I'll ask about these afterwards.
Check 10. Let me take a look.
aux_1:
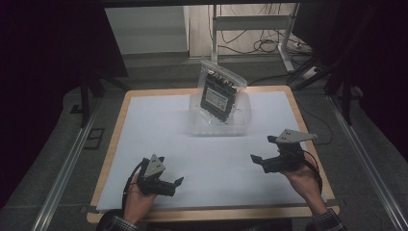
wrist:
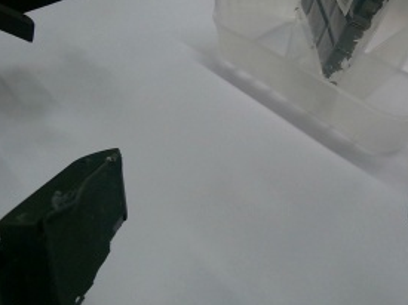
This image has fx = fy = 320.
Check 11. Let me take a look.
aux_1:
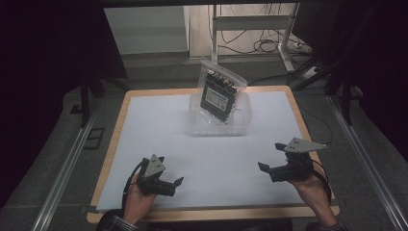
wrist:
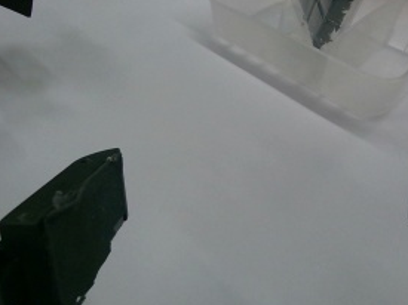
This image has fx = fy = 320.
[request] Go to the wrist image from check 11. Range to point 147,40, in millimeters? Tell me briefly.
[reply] Somewhere near 384 mm.
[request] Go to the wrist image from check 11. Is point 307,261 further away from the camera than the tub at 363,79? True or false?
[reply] False.
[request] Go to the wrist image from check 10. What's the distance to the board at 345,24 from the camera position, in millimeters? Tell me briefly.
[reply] About 249 mm from the camera.
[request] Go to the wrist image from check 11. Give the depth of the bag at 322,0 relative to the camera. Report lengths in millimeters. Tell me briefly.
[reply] It's 285 mm away.
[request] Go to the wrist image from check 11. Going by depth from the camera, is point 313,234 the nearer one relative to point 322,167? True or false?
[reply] True.
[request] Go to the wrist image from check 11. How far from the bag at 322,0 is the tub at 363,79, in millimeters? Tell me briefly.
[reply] Just about 97 mm.
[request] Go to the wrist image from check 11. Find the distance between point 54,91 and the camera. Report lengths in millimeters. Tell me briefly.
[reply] It's about 339 mm away.
